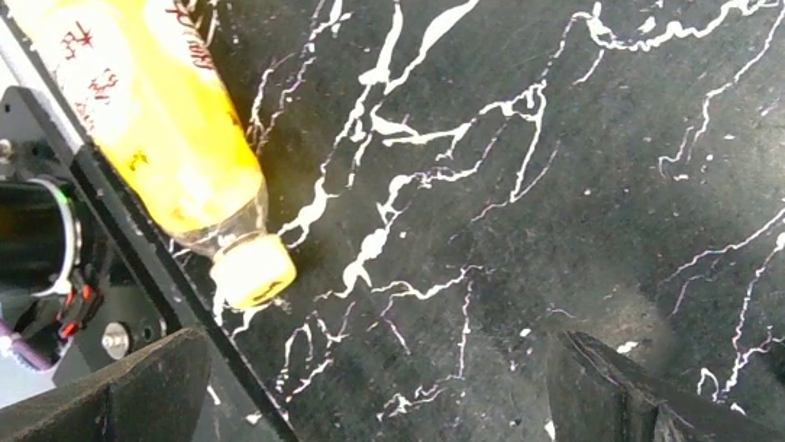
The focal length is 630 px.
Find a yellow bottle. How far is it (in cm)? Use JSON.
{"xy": [99, 12], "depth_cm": 24.2}
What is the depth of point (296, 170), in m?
0.27
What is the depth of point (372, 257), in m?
0.25
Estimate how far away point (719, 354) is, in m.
0.19
